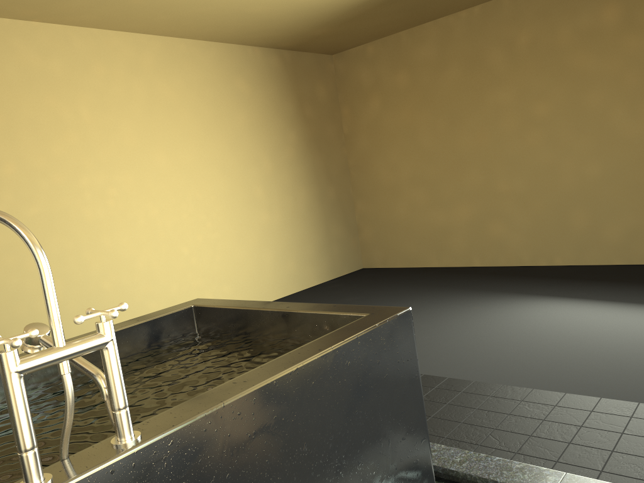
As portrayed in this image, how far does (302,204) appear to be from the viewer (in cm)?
627

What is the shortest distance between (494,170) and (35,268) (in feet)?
14.1

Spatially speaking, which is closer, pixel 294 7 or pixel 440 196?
pixel 294 7

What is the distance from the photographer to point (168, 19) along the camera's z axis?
4.59 meters

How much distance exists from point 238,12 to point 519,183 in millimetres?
3142

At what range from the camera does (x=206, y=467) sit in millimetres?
1098

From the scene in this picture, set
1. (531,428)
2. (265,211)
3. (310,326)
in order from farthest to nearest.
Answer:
(265,211) → (531,428) → (310,326)

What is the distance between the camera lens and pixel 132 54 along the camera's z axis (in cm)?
477

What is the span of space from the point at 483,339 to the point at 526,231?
93.7 inches

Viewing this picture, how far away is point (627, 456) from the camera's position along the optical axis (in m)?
2.05

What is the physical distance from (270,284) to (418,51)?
298 centimetres

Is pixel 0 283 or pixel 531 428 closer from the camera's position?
pixel 531 428

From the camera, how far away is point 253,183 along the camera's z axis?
5.74 metres

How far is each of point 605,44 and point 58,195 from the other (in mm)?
4737

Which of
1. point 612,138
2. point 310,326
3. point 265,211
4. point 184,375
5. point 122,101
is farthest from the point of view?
point 265,211

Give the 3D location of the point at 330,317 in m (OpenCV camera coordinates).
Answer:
(0.03, 0.27, 1.78)

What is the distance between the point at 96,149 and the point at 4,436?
11.2 ft

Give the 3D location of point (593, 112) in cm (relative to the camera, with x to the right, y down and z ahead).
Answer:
(246, -109, 505)

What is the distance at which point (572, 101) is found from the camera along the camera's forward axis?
16.9ft

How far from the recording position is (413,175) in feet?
20.9

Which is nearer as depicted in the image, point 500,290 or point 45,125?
point 45,125

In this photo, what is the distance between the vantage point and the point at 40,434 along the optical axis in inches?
55.6

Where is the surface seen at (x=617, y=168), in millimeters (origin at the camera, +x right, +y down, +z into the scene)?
(2648, -575, 5001)
